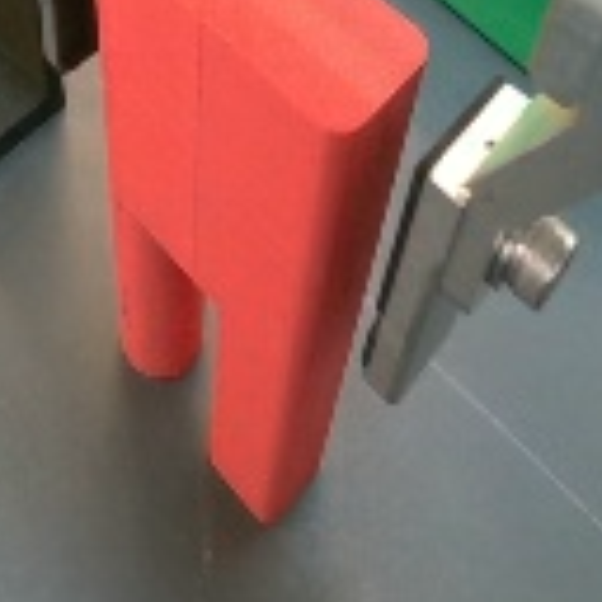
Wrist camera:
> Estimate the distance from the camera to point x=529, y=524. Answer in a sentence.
That's 20 centimeters.
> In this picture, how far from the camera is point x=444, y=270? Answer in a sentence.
I'd estimate 12 centimeters.
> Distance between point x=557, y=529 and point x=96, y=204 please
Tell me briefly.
Looks like 15 centimeters.
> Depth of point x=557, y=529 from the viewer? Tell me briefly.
Roughly 20 centimeters from the viewpoint.
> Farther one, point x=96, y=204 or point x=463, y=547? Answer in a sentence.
My answer is point x=96, y=204.
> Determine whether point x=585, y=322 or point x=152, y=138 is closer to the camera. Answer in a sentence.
Point x=152, y=138 is closer to the camera.
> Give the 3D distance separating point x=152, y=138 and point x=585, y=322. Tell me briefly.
Close to 14 centimeters.
